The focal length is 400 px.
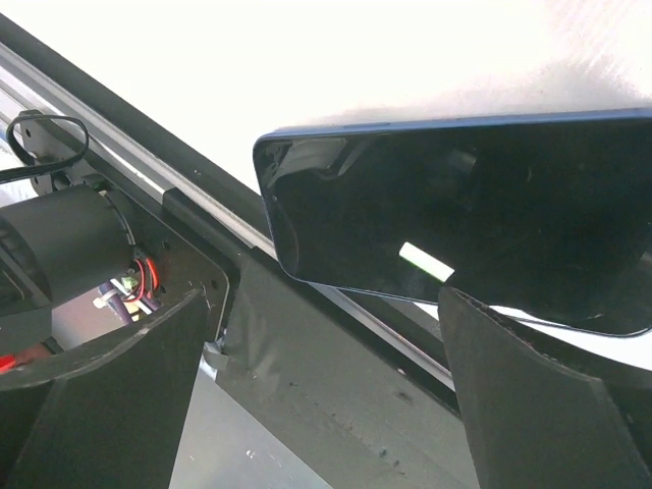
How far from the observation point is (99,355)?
85 mm

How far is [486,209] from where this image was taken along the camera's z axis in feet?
0.428

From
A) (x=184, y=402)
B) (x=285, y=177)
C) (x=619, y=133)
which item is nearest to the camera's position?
(x=619, y=133)

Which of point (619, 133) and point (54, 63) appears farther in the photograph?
point (54, 63)

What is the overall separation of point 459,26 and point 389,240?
0.075 m

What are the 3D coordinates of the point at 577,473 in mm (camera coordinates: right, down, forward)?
(45, 40, 71)

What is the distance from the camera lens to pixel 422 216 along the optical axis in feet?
0.473

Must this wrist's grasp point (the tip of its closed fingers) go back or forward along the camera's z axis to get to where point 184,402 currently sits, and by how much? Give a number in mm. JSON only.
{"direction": "back", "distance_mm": 25}

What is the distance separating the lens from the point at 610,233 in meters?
0.114

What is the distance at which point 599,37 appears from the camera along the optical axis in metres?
0.102

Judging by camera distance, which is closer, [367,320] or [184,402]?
[184,402]

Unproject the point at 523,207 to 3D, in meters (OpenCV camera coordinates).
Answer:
(0.061, -0.013, 0.124)

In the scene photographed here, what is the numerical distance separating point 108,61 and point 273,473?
30.1 cm

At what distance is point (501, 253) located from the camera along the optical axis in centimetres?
13.4

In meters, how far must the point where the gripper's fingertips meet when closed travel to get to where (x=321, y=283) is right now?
0.034

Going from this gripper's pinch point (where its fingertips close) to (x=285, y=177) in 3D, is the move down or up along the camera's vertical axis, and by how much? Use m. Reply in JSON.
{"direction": "up", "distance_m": 0.048}

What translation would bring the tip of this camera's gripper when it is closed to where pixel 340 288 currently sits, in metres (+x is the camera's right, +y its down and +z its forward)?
(0.007, 0.000, 0.028)

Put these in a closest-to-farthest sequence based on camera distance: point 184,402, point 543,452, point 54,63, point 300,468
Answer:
point 543,452, point 184,402, point 54,63, point 300,468

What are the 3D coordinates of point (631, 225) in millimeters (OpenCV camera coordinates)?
(86, -7, 111)

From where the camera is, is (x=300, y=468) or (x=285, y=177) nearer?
(x=285, y=177)

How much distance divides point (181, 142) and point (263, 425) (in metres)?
0.197

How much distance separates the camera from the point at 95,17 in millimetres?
202

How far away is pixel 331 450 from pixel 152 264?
162 mm

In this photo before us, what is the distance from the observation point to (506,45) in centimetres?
11.3

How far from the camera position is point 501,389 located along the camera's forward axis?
9.7 centimetres

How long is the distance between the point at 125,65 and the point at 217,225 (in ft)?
0.311

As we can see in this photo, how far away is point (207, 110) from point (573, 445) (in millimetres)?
185
